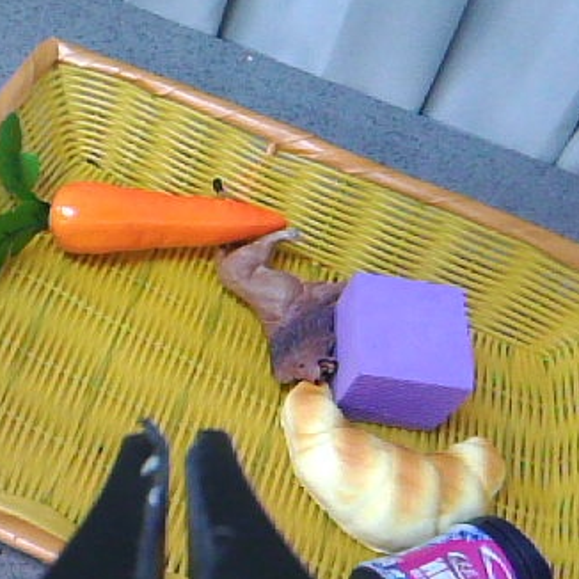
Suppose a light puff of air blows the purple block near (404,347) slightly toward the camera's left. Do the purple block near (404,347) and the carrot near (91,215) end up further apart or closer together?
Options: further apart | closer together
closer together
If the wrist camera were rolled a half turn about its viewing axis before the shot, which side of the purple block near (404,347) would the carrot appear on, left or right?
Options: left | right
right
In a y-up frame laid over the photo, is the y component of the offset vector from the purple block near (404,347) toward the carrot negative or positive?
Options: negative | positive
positive
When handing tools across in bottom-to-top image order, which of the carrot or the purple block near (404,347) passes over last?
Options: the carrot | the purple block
the carrot
